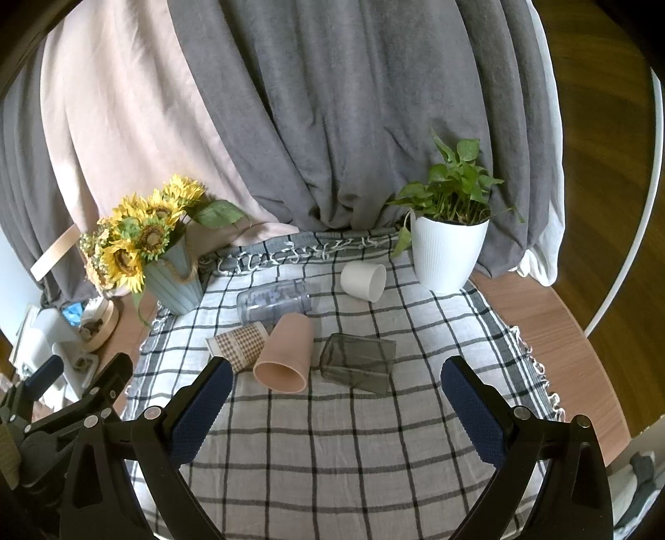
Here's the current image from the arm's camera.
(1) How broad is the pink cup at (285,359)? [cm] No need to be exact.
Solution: It's about 7 cm across.
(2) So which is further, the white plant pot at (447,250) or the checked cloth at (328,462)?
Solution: I think the white plant pot.
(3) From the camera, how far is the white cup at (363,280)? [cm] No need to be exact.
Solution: 43 cm from the camera.
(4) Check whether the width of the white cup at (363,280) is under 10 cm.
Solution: Yep
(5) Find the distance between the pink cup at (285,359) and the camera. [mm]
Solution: 309 mm.
